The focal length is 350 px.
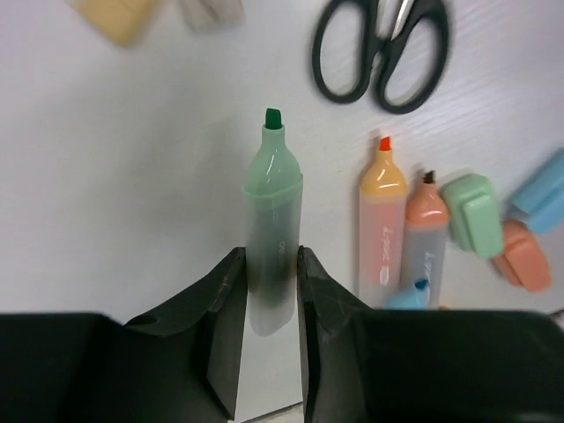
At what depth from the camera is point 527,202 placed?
7.03 inches

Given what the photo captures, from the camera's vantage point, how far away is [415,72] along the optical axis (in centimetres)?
15.4

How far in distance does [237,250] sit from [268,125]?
5.6 cm

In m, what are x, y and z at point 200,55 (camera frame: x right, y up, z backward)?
(-0.036, 0.069, -0.148)

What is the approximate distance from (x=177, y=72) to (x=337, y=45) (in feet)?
0.23

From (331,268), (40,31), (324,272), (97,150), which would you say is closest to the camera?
(324,272)

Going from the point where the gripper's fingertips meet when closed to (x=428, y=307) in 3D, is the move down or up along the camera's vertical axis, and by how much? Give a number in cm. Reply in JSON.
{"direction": "down", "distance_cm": 3.9}

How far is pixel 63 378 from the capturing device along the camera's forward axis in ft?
0.11

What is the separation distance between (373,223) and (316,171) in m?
0.04

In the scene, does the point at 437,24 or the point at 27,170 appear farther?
the point at 27,170

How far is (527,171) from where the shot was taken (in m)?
0.18

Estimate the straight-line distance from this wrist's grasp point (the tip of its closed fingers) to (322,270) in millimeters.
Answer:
40

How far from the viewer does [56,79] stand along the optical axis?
15.0cm

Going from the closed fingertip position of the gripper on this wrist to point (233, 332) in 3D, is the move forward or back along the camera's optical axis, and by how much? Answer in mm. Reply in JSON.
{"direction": "back", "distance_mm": 43}

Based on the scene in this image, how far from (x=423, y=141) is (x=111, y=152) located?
15.4cm

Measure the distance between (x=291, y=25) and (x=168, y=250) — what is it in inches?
5.17

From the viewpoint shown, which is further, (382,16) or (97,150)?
(97,150)

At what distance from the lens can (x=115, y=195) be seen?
17.7 centimetres

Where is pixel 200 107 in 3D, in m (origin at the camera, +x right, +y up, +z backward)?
(-0.039, 0.050, -0.159)

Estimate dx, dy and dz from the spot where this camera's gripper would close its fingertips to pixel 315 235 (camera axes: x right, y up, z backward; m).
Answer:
(0.023, 0.005, -0.044)

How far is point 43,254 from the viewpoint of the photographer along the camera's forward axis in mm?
193

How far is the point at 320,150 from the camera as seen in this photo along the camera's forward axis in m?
0.17

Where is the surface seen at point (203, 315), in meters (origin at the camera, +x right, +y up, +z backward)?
(-0.018, -0.022, -0.076)

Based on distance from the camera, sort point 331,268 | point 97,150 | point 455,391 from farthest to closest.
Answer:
point 331,268 > point 97,150 > point 455,391

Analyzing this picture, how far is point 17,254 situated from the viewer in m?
0.19

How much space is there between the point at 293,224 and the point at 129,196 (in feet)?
0.32

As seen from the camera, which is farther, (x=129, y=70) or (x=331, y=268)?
(x=331, y=268)
